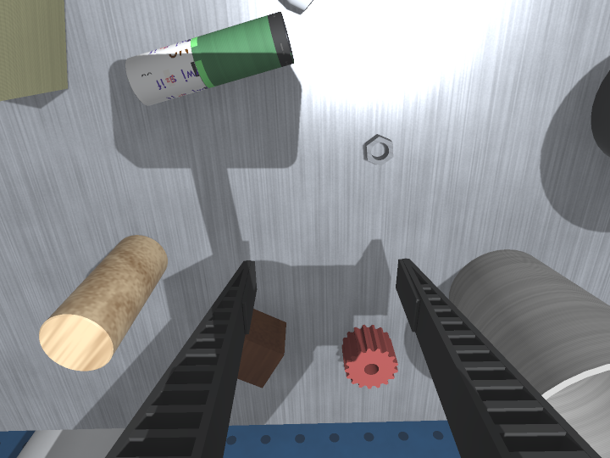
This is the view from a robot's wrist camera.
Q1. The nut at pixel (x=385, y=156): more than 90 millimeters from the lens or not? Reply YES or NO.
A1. YES.

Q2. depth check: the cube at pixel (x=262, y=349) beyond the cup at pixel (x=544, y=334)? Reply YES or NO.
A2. YES.

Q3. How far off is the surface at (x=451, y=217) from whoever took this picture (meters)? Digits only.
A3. 0.217

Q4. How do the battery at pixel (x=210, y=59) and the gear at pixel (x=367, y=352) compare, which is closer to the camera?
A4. battery

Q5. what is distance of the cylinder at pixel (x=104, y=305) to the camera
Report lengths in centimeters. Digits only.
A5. 16.7

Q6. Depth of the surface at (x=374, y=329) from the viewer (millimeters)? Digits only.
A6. 244

